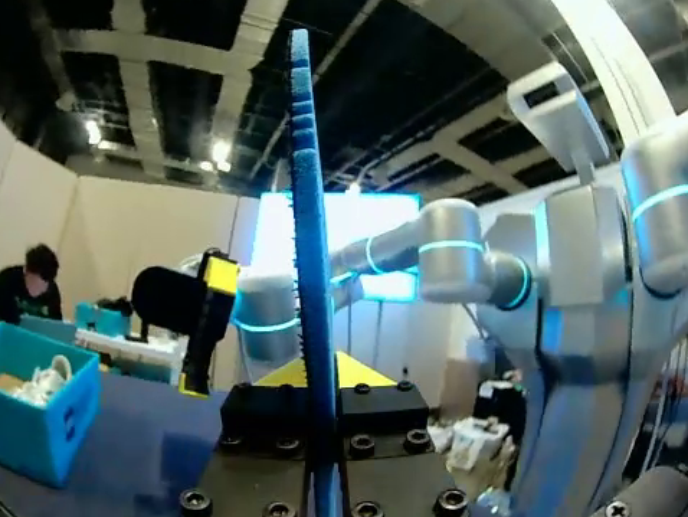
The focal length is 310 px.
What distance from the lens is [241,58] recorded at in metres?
3.369

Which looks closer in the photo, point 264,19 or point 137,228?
point 137,228

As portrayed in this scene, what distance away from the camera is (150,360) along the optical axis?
1630 mm

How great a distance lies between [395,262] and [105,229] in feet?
8.161

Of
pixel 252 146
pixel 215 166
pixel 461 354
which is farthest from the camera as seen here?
pixel 215 166

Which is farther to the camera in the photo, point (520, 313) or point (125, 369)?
point (125, 369)

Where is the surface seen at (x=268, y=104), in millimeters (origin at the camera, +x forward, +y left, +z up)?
(4361, 1202, 2480)

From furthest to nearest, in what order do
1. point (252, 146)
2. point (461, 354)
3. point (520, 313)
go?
point (252, 146)
point (461, 354)
point (520, 313)

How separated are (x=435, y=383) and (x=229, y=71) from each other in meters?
4.833

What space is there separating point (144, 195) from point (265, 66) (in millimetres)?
2797

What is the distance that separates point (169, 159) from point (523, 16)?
6.721m

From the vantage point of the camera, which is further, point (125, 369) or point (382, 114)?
point (382, 114)

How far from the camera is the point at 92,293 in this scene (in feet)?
6.046

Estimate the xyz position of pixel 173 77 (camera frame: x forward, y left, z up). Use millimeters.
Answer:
(3558, 2625, 2789)

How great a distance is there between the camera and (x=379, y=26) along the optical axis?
3.079m

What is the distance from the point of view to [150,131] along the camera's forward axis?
455.4 centimetres

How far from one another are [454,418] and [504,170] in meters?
4.989

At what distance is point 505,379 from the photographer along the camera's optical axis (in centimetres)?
236.3

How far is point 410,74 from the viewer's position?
3.780 meters

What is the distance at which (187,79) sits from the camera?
366.6cm

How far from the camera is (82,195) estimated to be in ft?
6.313

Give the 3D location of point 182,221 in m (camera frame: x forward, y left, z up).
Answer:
(2.168, 1.285, 0.284)

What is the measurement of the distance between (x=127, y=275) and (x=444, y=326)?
2.974 metres
